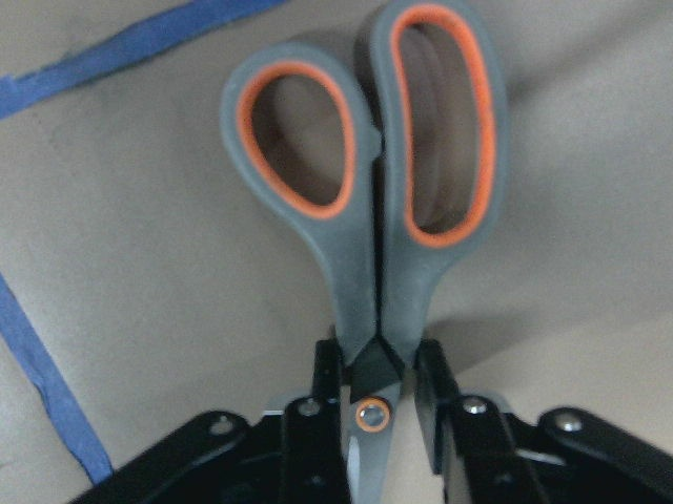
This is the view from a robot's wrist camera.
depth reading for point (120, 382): 0.15 m
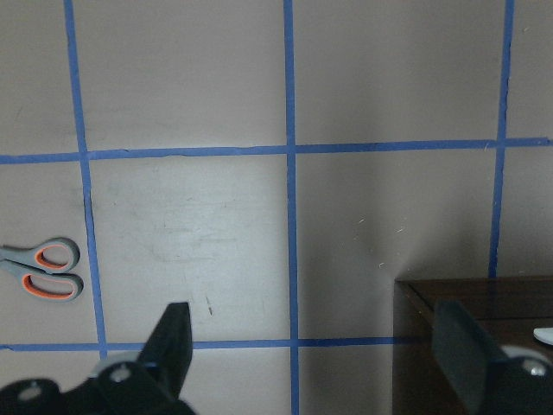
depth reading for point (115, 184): 0.46 m
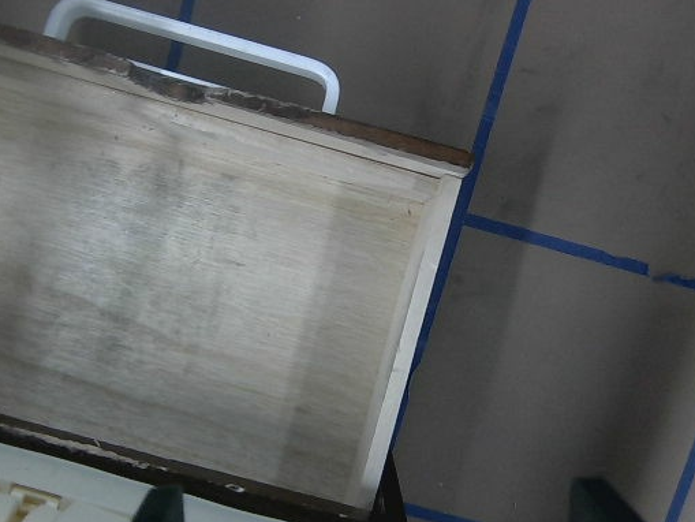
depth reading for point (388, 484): 0.35 m
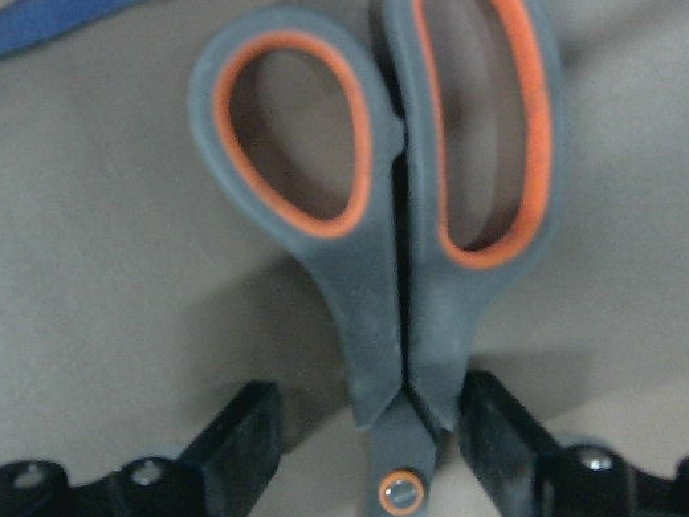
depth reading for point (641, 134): 0.14 m
